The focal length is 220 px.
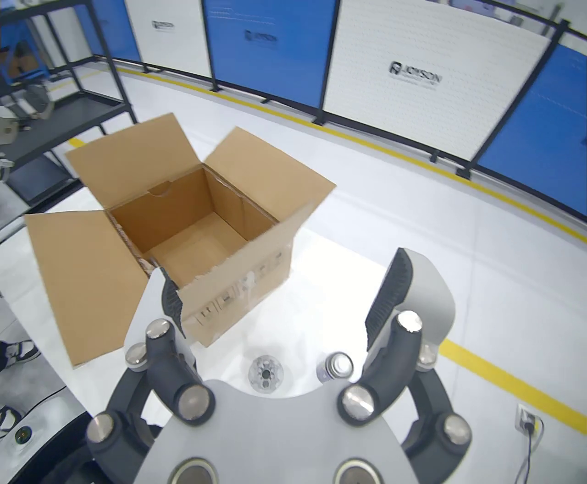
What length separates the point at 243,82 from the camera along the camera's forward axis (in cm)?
248.4

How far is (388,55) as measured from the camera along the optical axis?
1.679 meters

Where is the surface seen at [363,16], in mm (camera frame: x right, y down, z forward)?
(674, -1854, 1578)

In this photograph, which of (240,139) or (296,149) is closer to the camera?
(240,139)

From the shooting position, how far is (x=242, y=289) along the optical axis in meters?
0.376

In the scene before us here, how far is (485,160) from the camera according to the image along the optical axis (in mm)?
1767

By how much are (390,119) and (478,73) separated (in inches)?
28.52

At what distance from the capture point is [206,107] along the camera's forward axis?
238.7cm

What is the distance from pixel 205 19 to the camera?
2158mm

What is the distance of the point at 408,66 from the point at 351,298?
2174 mm

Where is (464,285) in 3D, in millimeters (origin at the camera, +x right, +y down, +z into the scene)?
(1087, 227, 1241)

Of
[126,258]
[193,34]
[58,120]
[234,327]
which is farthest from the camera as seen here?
[193,34]

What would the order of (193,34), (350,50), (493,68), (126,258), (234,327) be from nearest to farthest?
(126,258) → (234,327) → (493,68) → (350,50) → (193,34)

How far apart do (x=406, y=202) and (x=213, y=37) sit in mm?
2673

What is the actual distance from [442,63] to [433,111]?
1.190 ft

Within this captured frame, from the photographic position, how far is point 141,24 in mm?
2480

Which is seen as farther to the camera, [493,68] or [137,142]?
[493,68]

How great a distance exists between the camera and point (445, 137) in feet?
6.078

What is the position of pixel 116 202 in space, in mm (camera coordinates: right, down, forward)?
(-329, -90, 441)

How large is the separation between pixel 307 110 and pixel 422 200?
1.584m

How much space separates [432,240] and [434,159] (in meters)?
1.061

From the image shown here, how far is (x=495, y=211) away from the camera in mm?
1642

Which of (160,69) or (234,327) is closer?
(234,327)
